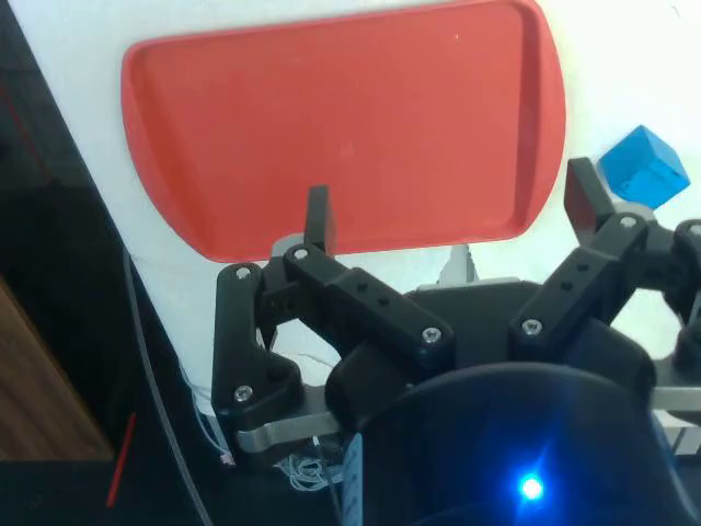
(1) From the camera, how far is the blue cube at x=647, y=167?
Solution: roughly 585 mm
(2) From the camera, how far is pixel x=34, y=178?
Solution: roughly 1402 mm
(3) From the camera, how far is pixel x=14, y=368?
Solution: roughly 1004 mm
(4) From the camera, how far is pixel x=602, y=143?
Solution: roughly 628 mm
